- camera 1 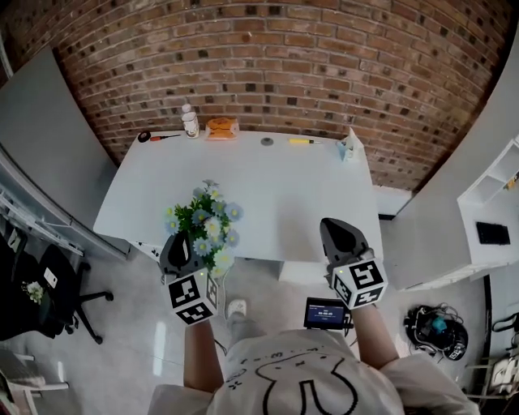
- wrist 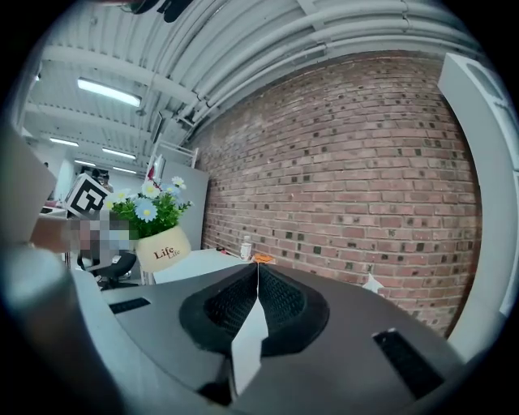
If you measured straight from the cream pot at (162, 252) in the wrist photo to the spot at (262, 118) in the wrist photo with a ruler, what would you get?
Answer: 1.223 metres.
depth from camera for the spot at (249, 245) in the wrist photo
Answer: 0.821 metres.
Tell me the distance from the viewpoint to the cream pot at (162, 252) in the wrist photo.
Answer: 0.188 metres.
